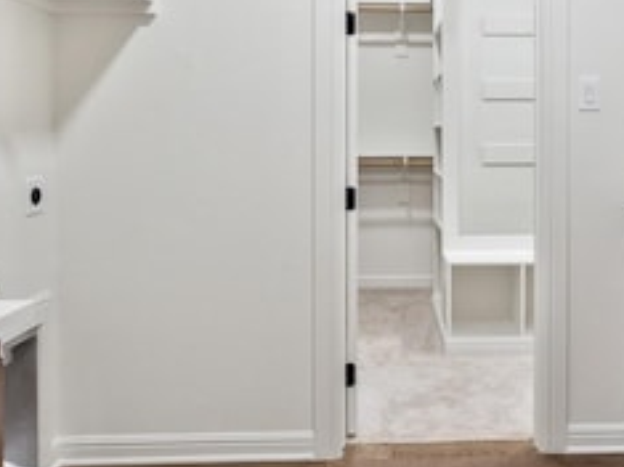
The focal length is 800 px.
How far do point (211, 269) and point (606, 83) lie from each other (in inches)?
53.9

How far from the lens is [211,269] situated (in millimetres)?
2576

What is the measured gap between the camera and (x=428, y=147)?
5.17 m

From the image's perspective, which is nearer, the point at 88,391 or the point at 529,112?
the point at 88,391

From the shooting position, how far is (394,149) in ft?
17.1

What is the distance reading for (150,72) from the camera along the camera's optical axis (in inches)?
98.6

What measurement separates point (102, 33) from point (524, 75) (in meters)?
2.25

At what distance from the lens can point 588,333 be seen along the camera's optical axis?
98.1 inches

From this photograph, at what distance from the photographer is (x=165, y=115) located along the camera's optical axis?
2.52m

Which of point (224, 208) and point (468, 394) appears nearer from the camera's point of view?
point (224, 208)

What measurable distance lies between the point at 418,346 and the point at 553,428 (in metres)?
1.41

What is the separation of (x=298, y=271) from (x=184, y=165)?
1.58 ft

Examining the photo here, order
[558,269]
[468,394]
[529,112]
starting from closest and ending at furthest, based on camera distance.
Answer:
[558,269] → [468,394] → [529,112]

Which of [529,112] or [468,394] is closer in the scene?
[468,394]

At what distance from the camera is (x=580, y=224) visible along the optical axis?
244 cm

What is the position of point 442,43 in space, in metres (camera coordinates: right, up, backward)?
(0.71, 1.03, -4.15)

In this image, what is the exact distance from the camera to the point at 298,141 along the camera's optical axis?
249 centimetres

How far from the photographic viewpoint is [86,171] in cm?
257

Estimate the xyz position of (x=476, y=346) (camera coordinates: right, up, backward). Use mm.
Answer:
(781, -514, -3741)

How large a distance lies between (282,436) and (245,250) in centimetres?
59

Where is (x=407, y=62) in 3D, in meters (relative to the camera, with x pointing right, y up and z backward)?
(0.64, 1.13, -5.10)

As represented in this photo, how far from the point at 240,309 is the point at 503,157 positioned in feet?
6.41

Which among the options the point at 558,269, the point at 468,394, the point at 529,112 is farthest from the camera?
the point at 529,112
